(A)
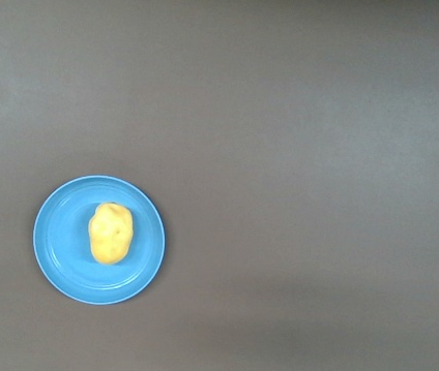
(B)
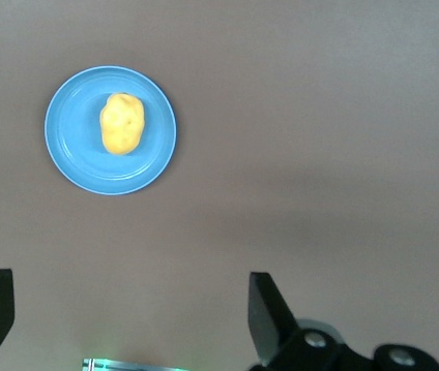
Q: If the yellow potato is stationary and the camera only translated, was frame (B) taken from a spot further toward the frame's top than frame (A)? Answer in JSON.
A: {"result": "no"}
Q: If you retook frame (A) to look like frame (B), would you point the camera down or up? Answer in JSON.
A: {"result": "down"}
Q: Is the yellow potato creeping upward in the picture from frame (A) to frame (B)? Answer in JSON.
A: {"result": "yes"}
